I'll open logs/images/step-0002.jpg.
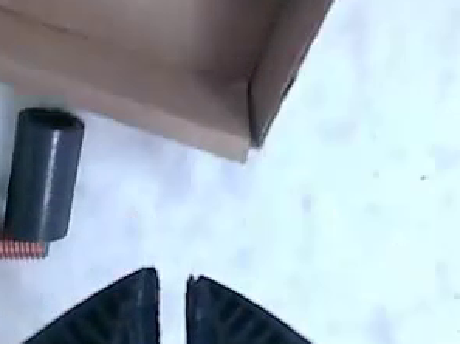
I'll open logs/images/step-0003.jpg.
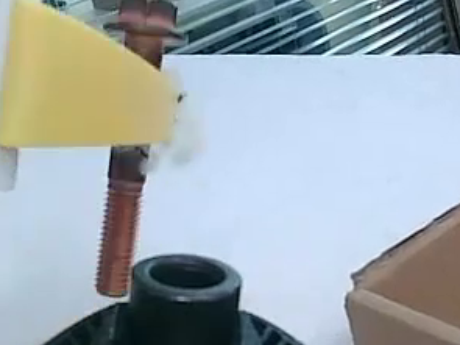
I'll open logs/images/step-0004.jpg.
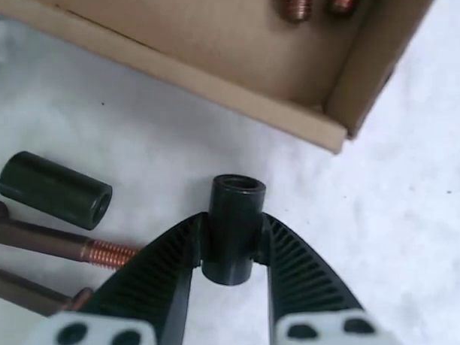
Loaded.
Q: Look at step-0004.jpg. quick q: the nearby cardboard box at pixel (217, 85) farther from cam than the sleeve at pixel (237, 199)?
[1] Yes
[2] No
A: [2]
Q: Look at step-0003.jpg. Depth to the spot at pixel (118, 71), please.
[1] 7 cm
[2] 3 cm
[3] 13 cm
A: [3]
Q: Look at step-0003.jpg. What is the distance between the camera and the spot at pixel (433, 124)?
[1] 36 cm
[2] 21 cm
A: [1]
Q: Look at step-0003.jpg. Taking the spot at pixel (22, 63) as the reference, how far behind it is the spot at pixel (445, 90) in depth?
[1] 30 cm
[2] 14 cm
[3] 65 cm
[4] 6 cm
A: [1]
